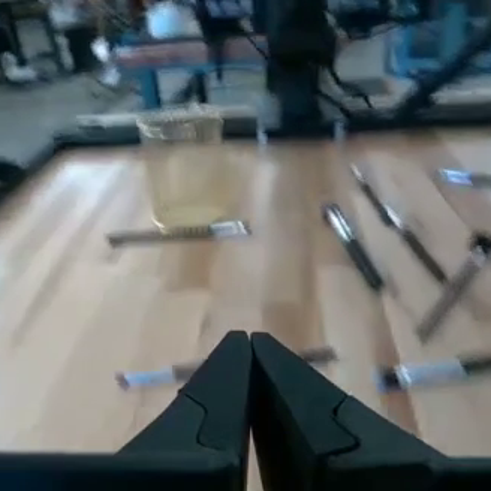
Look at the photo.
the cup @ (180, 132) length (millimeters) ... 116
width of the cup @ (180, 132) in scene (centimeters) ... 8.2
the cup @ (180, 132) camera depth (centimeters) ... 46.8
